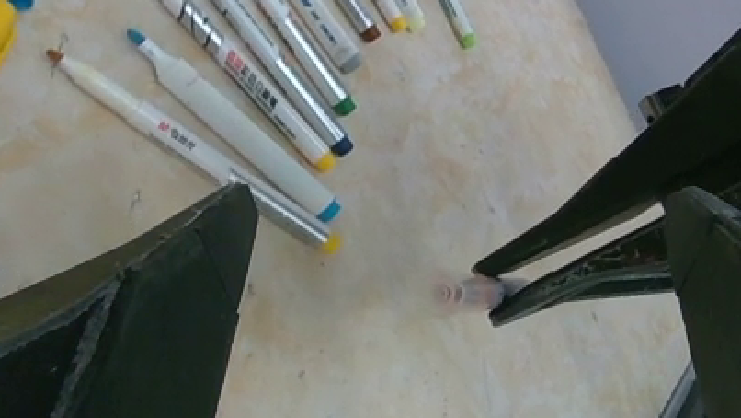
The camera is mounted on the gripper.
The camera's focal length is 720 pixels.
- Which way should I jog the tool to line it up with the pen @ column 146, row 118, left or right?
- Left
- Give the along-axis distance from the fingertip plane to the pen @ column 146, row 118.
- 7.8 centimeters
